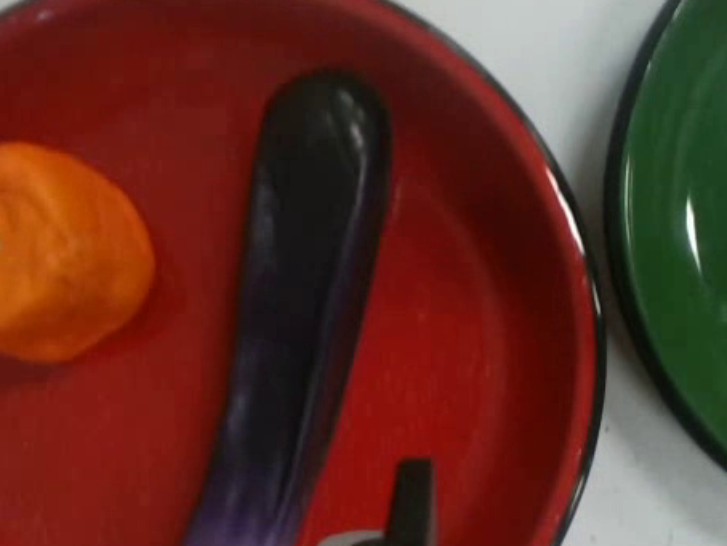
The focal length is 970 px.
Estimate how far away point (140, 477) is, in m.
0.318
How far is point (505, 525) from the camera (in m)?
0.302
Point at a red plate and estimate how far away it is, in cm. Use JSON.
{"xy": [141, 69], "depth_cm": 32.0}
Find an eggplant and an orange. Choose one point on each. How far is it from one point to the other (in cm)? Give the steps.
Eggplant: pixel (319, 184), depth ≈ 28.0 cm
Orange: pixel (60, 242), depth ≈ 27.4 cm
Gap across the image ≈ 7.3 cm
Depth gap = 28.0 - 27.4 = 0.6 cm
Total distance = √(gap across the image² + depth gap²) = √(7.3² + 0.6²) = 7.3 cm
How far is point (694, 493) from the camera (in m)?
0.312
